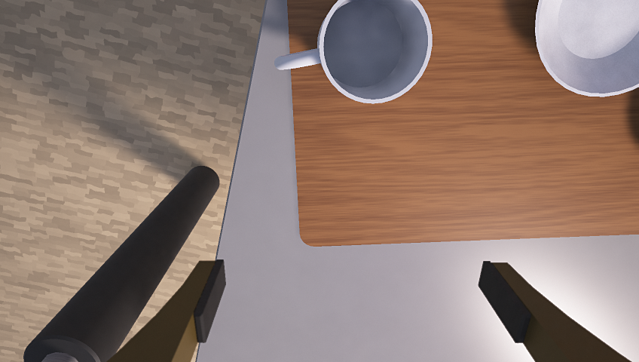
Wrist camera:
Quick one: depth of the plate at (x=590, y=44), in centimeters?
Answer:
33.8 centimeters or so.
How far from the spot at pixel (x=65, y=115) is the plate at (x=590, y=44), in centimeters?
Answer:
Around 108.5 centimeters.
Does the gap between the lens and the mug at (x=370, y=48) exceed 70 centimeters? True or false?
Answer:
false
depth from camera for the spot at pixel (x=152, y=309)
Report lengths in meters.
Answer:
Approximately 1.164 meters.
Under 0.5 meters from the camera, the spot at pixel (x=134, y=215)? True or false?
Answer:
false
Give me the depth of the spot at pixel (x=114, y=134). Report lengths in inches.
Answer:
That's 38.0 inches.
